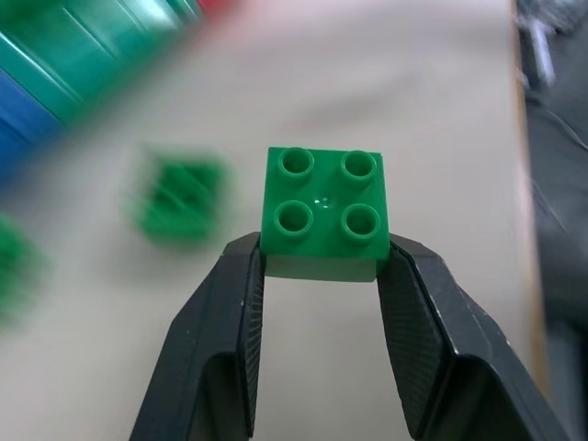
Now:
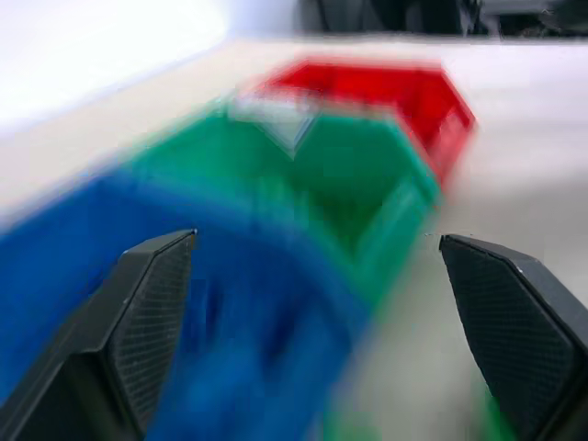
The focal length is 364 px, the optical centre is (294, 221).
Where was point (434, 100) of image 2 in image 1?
out of view
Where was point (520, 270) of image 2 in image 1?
on the gripper
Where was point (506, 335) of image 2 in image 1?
on the gripper
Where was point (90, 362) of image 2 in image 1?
on the gripper
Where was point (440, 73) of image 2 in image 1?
out of view
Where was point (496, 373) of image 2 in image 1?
on the gripper
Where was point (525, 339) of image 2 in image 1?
on the gripper
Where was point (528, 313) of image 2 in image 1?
on the gripper
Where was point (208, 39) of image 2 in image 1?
out of view
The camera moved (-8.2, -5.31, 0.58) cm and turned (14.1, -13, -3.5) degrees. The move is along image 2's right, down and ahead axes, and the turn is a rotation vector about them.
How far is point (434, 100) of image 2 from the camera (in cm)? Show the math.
In image 1: out of view, so can't triangulate
Estimated depth ≈ 33.0 cm
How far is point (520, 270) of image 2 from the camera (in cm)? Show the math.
In image 1: it moves with the camera, so can't triangulate
Estimated depth ≈ 7.1 cm
